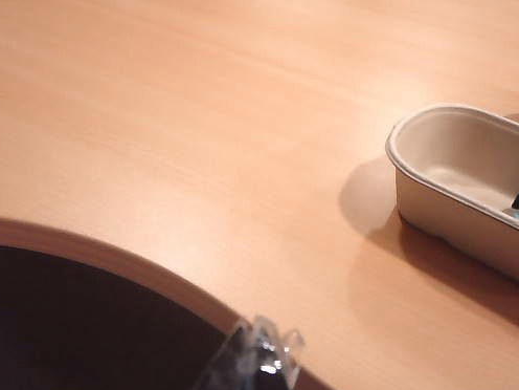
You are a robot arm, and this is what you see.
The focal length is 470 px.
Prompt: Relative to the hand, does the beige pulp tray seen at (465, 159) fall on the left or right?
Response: right

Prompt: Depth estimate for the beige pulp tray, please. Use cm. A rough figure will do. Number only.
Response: 36

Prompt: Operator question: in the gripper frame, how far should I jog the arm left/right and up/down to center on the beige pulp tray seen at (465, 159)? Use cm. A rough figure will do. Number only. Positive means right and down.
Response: [14, 10]

